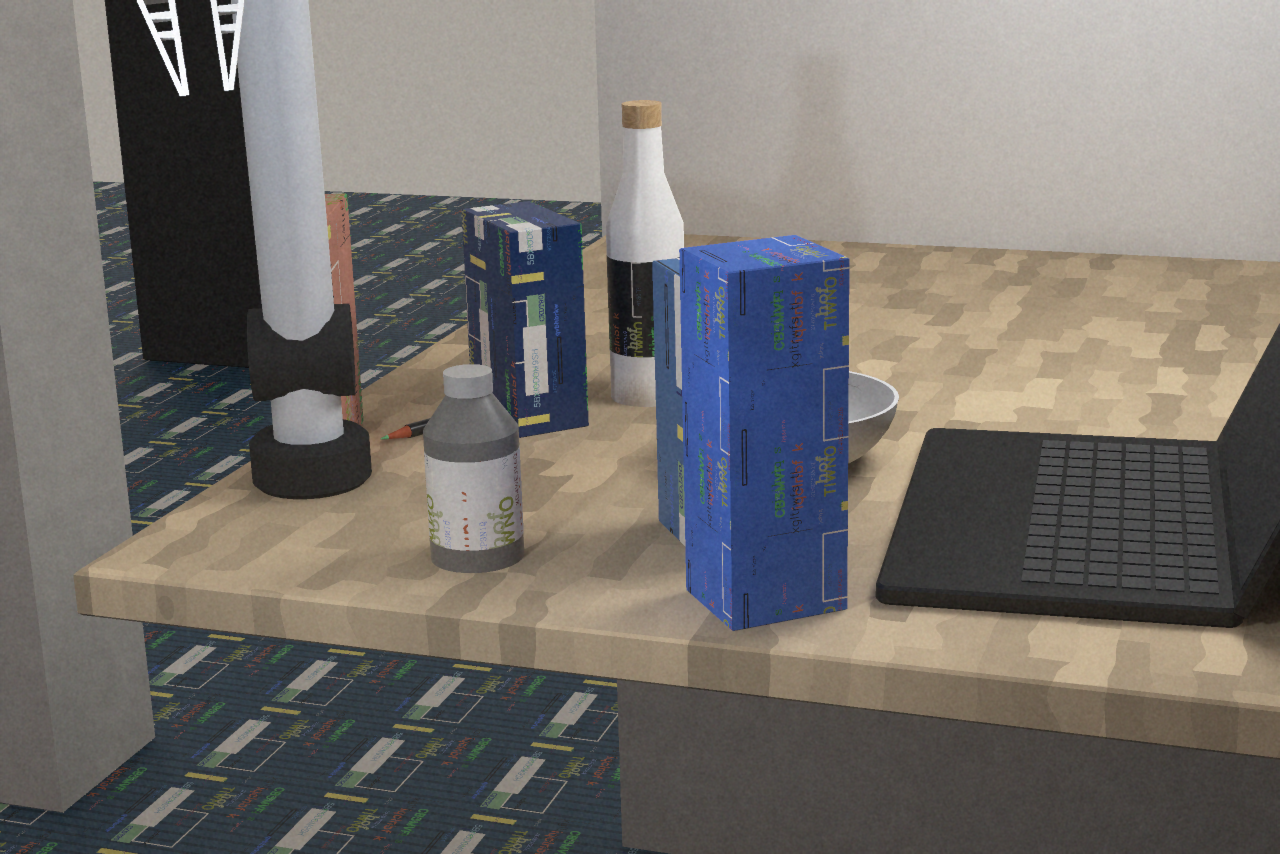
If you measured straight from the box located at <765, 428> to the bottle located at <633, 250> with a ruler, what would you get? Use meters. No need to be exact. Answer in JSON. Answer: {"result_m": 0.4}
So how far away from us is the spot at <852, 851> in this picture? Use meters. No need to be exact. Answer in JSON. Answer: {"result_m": 2.3}
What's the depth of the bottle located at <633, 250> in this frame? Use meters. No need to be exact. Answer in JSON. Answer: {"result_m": 1.5}
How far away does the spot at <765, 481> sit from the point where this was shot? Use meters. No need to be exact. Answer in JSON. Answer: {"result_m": 1.1}
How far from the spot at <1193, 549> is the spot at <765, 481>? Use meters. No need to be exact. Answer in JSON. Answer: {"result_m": 0.3}
